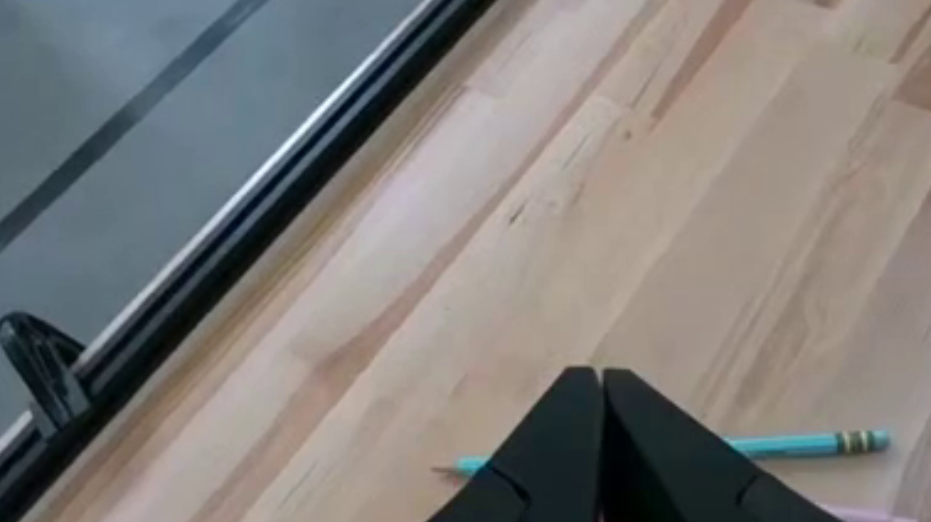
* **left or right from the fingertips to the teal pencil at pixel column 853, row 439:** Right
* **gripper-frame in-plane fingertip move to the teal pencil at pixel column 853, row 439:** Right: 11.8 centimetres, then down: 12.0 centimetres
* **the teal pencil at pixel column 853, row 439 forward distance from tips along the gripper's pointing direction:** 18.6 centimetres
